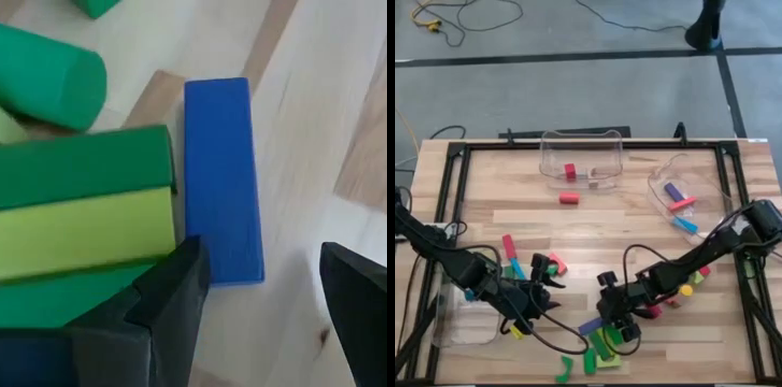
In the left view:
Prompt: Lining up with the light green bar at (55, 237) — what's the left/right and up/down move for the gripper in inches?
Response: left 2.5 inches, up 0.3 inches

Prompt: Hey, is the hand aimed at the blue bar at (222, 176) to within about 2 inches?
Response: yes

Prompt: Quick one: fingertip distance to the dark green bar at (60, 167) in inches?
Response: 2.8 inches

Prompt: How far is the blue bar at (222, 176) beyond where the jaws currently end, along the gripper axis in inches?
Response: 0.6 inches

Prompt: Q: in the end effector's frame, how should the end effector translate to align with the green cylinder at (2, 70) in inches?
Response: left 3.3 inches, up 2.1 inches

Prompt: What distance separates the green cylinder at (2, 70) from the camera in inches?
Response: 4.3 inches

